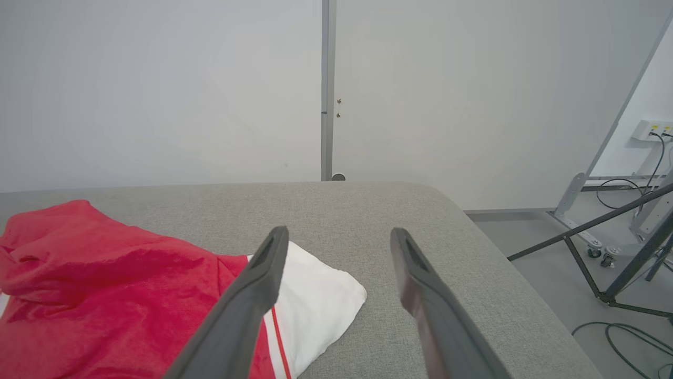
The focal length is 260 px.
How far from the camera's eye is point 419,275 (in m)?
0.082

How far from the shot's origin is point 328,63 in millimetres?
653

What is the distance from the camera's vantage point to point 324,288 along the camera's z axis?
30.1 cm

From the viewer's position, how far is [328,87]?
68.6 cm

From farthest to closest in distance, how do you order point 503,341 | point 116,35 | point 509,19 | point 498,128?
point 498,128
point 509,19
point 116,35
point 503,341

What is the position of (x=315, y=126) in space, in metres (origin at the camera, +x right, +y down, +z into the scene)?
(-0.054, -0.166, 0.690)

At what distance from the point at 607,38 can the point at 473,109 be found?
43.5cm

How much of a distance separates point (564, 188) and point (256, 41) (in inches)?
47.60

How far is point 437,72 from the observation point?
0.734m

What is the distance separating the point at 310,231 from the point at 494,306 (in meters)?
0.252

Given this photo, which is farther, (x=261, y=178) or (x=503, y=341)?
(x=261, y=178)

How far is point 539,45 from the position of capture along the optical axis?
0.724 meters

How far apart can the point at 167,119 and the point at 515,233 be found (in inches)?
49.32

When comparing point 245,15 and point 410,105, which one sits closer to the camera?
point 245,15

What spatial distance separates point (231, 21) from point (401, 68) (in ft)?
1.436

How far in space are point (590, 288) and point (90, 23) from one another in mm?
1455

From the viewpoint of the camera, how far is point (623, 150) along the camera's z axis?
4.392 ft

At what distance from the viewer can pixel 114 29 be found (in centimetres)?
51.9

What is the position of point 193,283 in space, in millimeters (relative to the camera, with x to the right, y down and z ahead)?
(-151, 100, 275)

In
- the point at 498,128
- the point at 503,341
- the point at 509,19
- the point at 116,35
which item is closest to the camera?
the point at 503,341

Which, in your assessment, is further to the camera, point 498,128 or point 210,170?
point 498,128

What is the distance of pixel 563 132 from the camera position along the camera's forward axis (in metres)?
0.878

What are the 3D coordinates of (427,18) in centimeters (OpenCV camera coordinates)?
(23.4, -43.9, 65.9)
